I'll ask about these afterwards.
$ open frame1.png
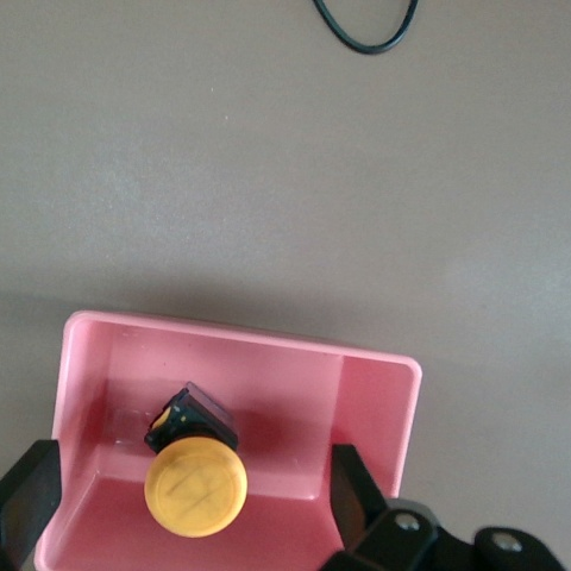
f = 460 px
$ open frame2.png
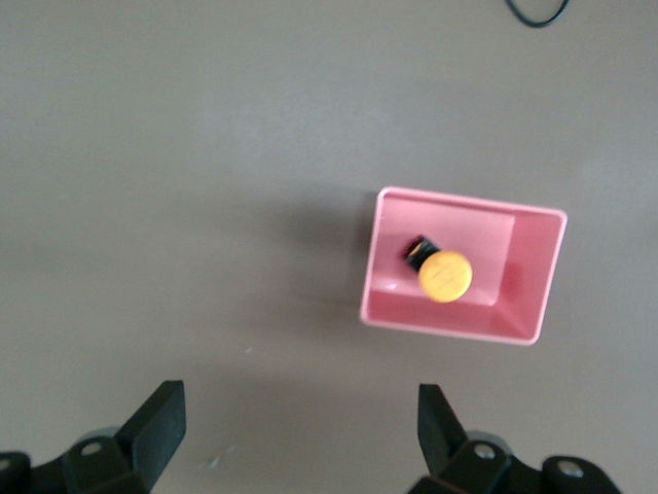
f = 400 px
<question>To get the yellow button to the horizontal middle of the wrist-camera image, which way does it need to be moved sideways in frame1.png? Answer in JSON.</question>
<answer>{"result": "right"}</answer>
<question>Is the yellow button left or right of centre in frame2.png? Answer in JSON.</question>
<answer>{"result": "right"}</answer>
